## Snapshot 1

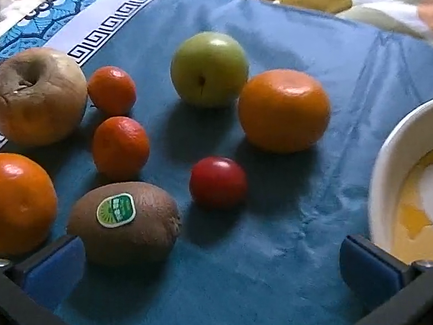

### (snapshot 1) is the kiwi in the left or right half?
left

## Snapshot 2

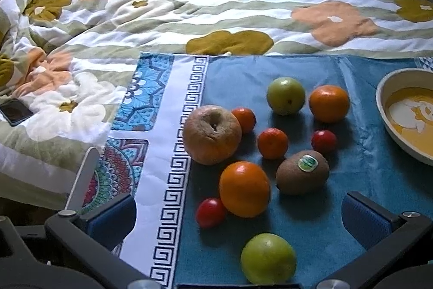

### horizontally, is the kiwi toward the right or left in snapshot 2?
right

